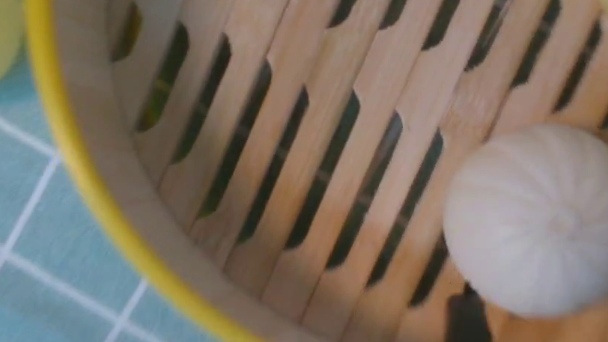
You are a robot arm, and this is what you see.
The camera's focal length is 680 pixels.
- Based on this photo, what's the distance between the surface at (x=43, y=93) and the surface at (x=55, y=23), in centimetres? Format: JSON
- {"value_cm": 1.9}
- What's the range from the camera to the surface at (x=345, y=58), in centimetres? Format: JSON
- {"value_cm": 20.0}
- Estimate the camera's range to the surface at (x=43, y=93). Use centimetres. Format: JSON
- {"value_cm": 17.3}
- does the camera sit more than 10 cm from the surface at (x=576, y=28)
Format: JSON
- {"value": true}
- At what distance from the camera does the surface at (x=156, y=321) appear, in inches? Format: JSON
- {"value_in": 9.4}
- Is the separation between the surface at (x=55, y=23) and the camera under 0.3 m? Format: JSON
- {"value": true}
